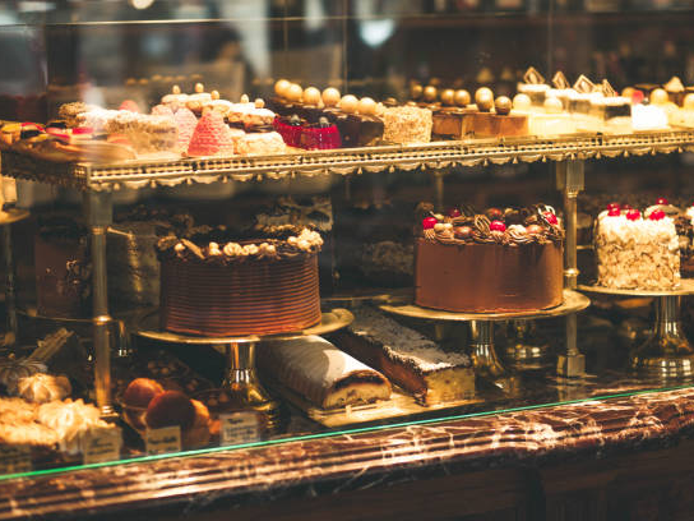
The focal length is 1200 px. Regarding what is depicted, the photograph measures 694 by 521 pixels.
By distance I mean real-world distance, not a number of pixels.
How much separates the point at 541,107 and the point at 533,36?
36.8 inches

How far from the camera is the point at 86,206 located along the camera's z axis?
127 inches

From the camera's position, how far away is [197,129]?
338cm

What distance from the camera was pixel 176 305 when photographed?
135 inches

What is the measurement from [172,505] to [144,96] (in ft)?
5.15

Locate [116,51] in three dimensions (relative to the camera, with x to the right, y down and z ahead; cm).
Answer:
(-78, -71, 406)

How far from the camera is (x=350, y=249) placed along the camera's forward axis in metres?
4.46

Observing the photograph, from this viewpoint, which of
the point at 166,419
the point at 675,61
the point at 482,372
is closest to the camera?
the point at 166,419

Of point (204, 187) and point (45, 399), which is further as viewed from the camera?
point (204, 187)

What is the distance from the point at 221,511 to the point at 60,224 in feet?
3.88

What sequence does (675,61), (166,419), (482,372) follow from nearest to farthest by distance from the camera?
(166,419), (482,372), (675,61)

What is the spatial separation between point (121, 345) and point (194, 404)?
0.77 metres

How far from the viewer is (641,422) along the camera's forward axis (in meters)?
3.58

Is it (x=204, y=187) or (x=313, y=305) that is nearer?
(x=313, y=305)

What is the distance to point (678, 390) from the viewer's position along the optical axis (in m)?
3.81

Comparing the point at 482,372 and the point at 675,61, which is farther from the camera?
the point at 675,61

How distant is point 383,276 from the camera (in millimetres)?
4385

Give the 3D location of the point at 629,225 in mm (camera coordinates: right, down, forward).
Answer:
(939, -117, 3963)

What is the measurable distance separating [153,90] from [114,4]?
31cm

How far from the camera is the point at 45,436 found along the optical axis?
320 cm

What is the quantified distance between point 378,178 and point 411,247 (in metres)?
0.50

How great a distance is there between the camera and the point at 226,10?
429cm

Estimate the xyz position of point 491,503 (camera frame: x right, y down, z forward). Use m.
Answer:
(0.42, 0.71, 3.49)
